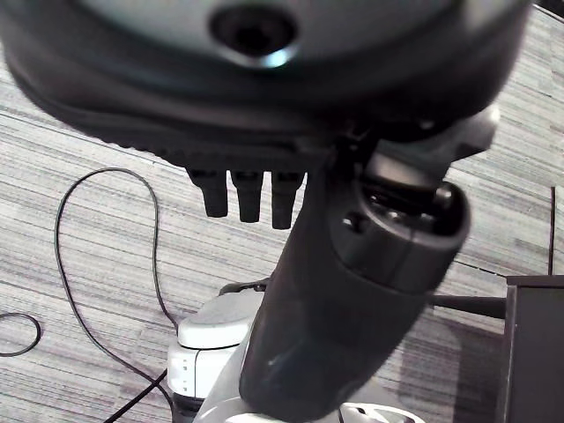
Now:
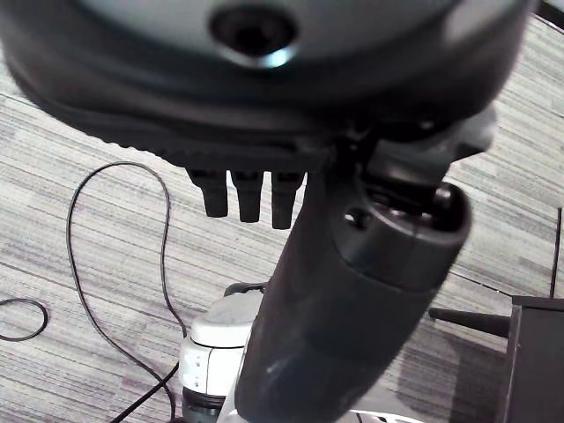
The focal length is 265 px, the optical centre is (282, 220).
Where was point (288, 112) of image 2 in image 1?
on the gripper
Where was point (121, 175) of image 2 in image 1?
moved
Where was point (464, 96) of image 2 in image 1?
on the gripper
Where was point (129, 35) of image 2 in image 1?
on the gripper
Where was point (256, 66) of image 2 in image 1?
on the gripper
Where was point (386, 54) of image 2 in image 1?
on the gripper
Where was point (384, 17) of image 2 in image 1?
on the gripper
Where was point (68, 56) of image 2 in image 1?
on the gripper
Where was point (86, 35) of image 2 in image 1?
on the gripper
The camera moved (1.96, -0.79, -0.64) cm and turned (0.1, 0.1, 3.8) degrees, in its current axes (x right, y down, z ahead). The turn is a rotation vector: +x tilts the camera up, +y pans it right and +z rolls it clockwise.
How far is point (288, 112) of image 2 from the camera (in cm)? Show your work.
In image 1: it moves with the camera, so can't triangulate
Depth ≈ 4.6 cm
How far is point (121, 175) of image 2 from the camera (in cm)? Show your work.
In image 1: it moved, so can't triangulate
Depth ≈ 5.5 cm
